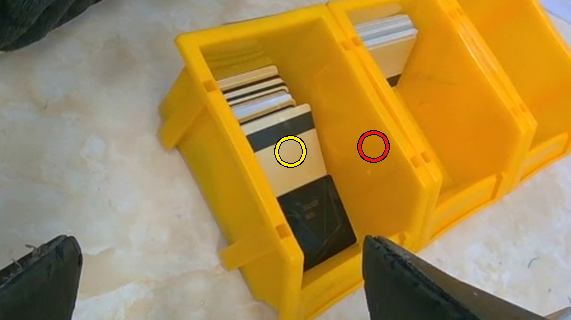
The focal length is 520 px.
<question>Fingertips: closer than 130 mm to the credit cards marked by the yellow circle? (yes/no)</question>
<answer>No</answer>
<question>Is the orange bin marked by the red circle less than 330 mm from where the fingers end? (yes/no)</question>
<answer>Yes</answer>
